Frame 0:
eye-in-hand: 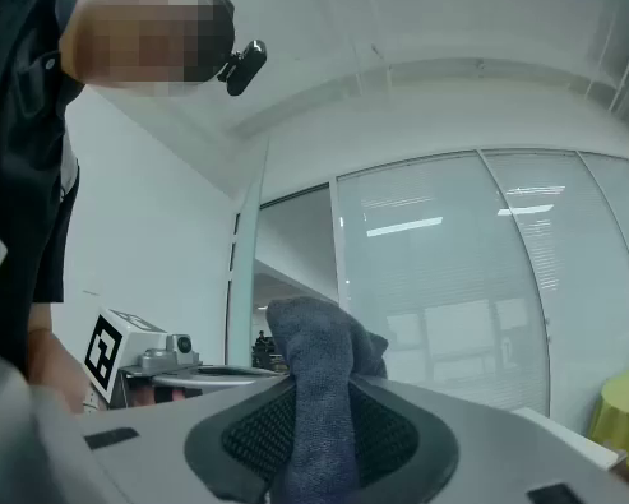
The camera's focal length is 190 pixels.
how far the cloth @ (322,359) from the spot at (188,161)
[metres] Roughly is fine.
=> 2.0
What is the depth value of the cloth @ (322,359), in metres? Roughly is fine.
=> 0.1
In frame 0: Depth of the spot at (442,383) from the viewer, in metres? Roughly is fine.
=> 0.7
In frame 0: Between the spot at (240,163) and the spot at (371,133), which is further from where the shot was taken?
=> spot at (240,163)
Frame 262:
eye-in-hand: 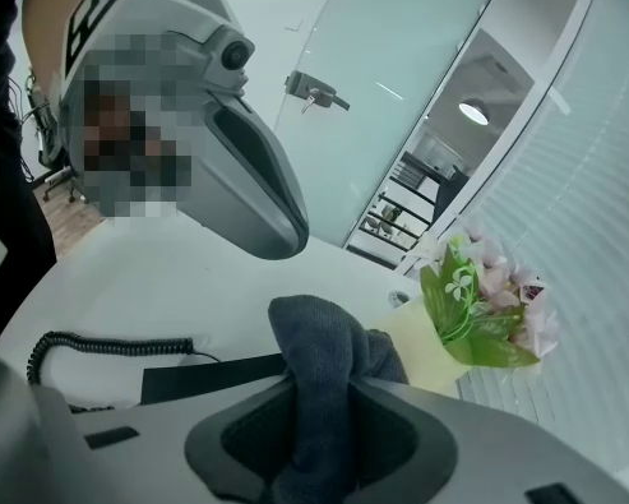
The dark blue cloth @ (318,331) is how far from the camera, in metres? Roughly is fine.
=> 0.1
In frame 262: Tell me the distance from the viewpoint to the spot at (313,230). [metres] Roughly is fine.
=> 1.6
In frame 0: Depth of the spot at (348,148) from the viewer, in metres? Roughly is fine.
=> 1.5
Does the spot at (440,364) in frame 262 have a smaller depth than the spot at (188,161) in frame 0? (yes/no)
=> yes
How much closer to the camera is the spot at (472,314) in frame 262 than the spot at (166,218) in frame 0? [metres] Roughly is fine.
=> 1.0
